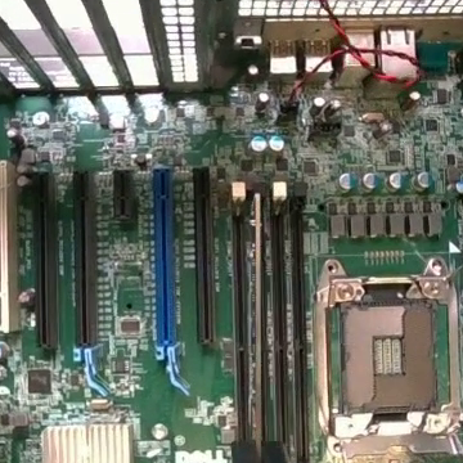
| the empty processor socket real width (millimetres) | 76 |
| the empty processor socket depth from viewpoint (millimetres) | 267 |
